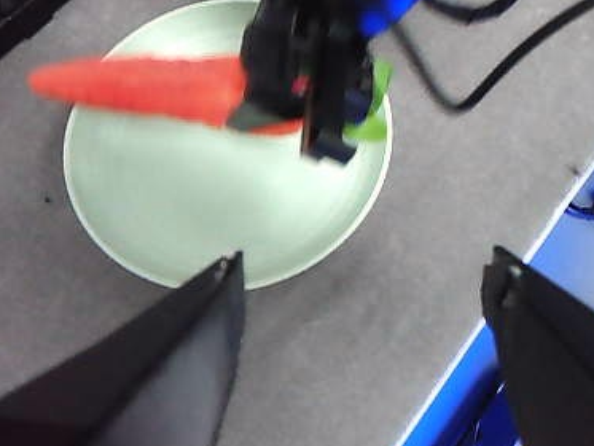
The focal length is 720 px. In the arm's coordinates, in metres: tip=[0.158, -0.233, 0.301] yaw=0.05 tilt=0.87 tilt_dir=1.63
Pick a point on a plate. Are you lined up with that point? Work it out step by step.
Plate: pixel (169, 193)
Where the gripper would land, going straight down: (377, 444)
Gap right in the picture ≈ -0.126 m
Gap up in the picture ≈ 0.142 m
Picture right, in the arm's axes = (cos(yaw), sin(yaw)) = (cos(0.05), sin(0.05)) = (0.999, 0.050)
Picture up, in the arm's axes = (-sin(yaw), cos(yaw)) = (-0.050, 0.999)
Move = gap right × picture right + gap up × picture up = -0.126 × (0.999, 0.050) + 0.142 × (-0.050, 0.999) = (-0.133, 0.136) m
Goal = tip + move = (0.158, -0.233) + (-0.133, 0.136) = (0.025, -0.097) m
Distance to move = √((-0.133)² + 0.136²) = 0.190 m
Lined up (within 0.02 m)? 0.190 ≥ 0.02, so no
